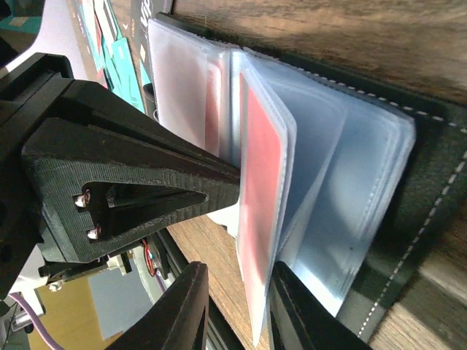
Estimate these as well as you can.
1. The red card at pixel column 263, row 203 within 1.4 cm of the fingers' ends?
no
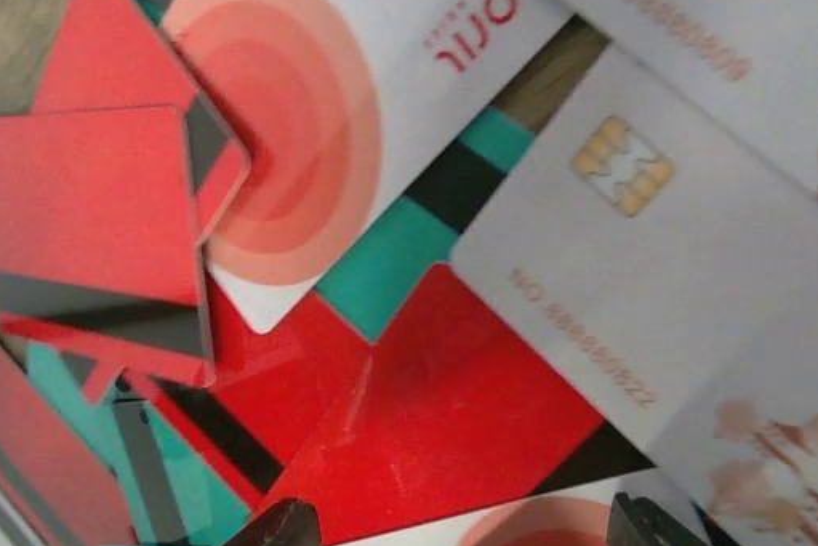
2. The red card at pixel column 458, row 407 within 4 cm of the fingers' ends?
yes
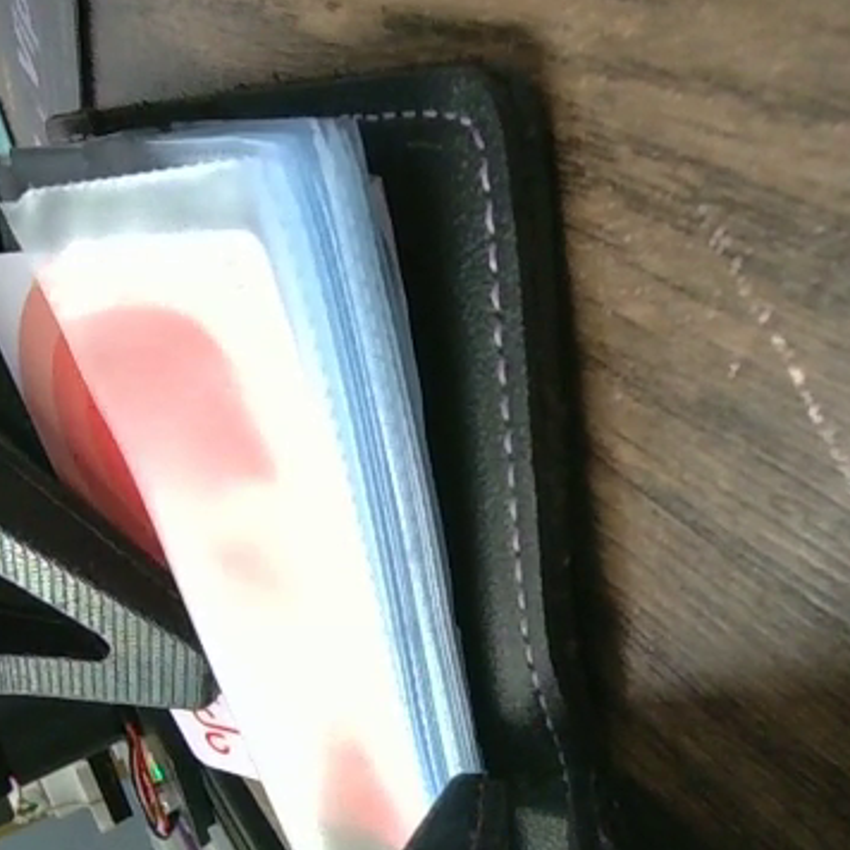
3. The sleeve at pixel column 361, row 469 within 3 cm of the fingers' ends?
no
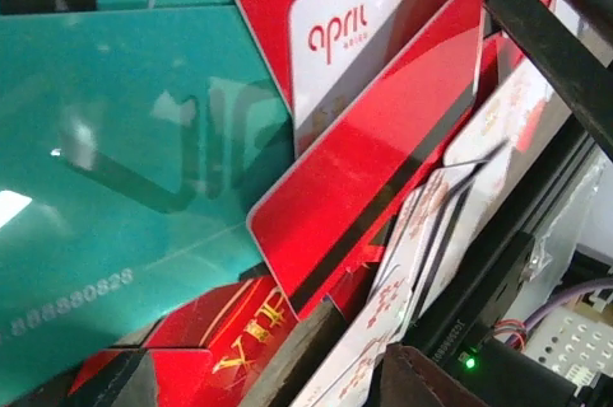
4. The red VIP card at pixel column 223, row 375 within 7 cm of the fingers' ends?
yes
